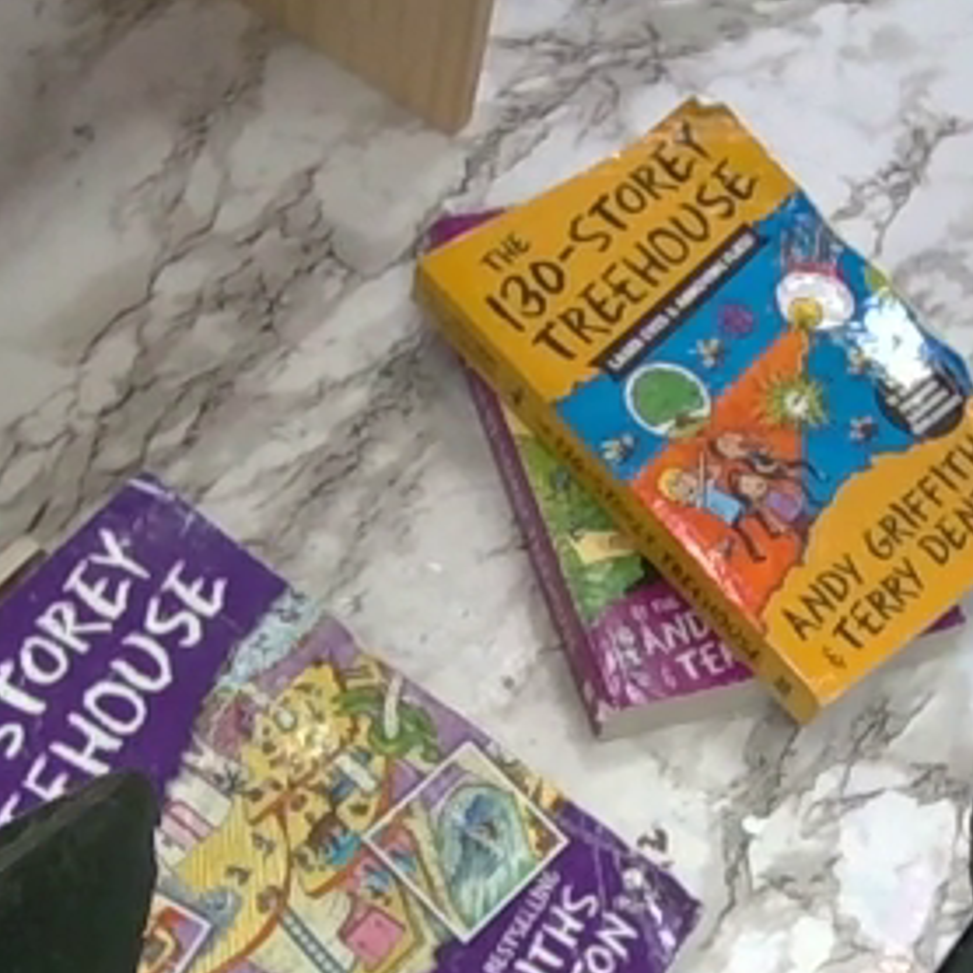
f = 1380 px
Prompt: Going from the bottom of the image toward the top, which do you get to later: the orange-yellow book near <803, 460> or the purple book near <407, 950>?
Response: the orange-yellow book

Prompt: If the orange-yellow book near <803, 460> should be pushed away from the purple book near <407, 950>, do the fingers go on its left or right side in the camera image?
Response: left

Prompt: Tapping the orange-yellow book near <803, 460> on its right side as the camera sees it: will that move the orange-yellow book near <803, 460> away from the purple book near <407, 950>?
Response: no

